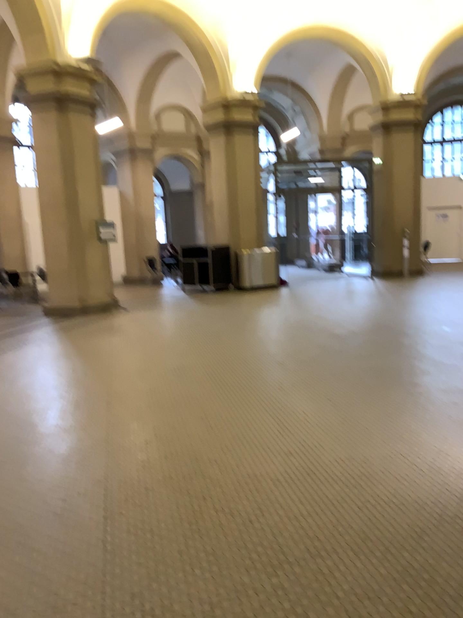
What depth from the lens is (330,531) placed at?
8.40 ft

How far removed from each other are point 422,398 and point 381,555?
2225 millimetres

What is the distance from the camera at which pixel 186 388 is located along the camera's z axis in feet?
16.2

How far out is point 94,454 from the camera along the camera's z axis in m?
3.60

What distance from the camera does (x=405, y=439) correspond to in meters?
3.58

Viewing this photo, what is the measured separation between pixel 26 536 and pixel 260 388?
2.59 metres

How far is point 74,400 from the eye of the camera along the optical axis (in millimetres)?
4711

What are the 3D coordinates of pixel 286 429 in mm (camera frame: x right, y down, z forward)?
(410, 920, 3865)

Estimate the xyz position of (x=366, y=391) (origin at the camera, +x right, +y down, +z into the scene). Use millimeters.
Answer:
(1200, 750, 4602)

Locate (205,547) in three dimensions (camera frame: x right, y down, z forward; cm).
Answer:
(-13, 116, 248)

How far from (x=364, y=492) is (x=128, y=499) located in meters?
1.35

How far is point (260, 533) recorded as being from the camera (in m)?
2.57

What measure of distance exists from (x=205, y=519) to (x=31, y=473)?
1.35 m

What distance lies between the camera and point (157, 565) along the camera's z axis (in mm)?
2371

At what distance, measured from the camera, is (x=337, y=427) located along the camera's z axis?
3861mm

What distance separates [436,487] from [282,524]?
0.95 m

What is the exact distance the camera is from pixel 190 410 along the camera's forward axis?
437 centimetres
